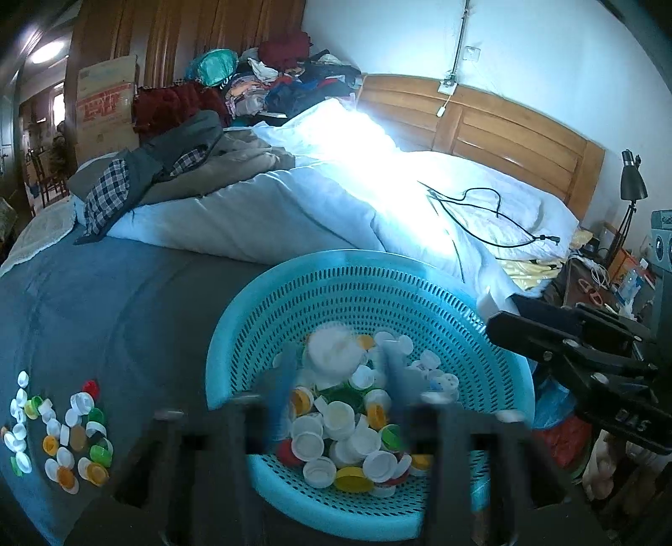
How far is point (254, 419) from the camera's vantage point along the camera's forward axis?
7.1 cm

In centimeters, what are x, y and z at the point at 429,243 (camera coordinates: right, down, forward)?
(18.2, -7.8, 47.7)

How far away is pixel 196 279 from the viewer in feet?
1.41

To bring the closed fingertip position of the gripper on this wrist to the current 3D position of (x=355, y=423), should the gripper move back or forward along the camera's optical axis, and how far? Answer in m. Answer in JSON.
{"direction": "forward", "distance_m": 0.100}

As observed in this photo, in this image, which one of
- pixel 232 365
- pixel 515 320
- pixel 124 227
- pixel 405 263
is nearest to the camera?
pixel 515 320

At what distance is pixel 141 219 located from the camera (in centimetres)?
49.8

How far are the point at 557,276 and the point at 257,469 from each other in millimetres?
780

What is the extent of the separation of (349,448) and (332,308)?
20.7cm

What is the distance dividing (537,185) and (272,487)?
125.4 cm

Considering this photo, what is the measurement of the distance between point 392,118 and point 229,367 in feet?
4.77

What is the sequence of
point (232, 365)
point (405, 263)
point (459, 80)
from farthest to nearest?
point (459, 80)
point (405, 263)
point (232, 365)

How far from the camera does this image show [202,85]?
1.09 meters

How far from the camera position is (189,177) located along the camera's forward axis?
59.1cm

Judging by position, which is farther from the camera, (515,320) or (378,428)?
(378,428)

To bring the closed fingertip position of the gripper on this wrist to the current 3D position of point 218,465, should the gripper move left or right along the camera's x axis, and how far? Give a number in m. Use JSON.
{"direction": "left", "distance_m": 0.030}

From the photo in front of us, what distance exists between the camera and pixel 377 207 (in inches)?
19.58

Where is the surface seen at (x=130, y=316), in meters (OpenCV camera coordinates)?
(-0.346, 0.056, 0.328)

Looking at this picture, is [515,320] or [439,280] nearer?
[515,320]

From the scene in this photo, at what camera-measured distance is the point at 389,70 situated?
3.653ft

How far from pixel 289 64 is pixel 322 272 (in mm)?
1719

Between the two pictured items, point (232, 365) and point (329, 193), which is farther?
point (329, 193)

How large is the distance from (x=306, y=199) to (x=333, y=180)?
0.09 m

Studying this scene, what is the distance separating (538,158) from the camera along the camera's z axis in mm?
745

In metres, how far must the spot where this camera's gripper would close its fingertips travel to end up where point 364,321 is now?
0.27

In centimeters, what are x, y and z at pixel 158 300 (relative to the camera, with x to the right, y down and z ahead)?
(-30.9, 3.0, 37.1)

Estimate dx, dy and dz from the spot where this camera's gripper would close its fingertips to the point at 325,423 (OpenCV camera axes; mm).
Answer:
(-11, 103, 96)

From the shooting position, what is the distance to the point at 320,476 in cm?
19.2
